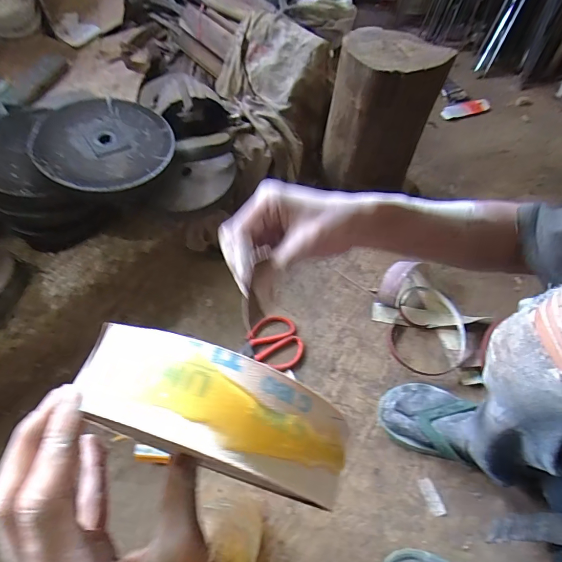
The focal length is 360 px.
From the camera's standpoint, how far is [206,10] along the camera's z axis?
3.002 feet

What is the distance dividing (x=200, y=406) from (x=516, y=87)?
158.8 centimetres

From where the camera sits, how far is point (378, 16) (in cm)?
169.8

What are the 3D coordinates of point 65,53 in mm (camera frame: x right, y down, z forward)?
(-624, -658, 1049)

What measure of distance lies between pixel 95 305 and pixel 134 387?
0.542m

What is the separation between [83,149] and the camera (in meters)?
0.614

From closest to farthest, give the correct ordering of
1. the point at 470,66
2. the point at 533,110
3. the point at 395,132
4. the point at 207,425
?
1. the point at 207,425
2. the point at 395,132
3. the point at 533,110
4. the point at 470,66

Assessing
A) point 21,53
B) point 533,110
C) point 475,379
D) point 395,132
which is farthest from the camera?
point 533,110

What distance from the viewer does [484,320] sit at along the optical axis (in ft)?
2.243

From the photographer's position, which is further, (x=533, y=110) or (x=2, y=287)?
(x=533, y=110)

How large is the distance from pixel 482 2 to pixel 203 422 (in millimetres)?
1978

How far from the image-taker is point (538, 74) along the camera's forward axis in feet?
4.120

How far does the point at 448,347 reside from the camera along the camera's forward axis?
670mm

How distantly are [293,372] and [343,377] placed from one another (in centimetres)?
8.8

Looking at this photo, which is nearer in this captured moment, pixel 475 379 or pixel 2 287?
pixel 2 287

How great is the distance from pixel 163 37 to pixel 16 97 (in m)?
0.412

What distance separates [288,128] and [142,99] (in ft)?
1.308

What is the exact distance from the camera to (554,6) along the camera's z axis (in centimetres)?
119.4

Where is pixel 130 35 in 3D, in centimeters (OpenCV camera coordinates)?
(-43.1, -70.4, 103.8)

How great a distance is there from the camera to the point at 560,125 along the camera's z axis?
1124 mm

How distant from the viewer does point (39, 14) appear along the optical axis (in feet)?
3.237

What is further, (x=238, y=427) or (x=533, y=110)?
(x=533, y=110)

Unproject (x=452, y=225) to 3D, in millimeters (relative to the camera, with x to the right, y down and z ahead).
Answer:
(168, -54, 355)
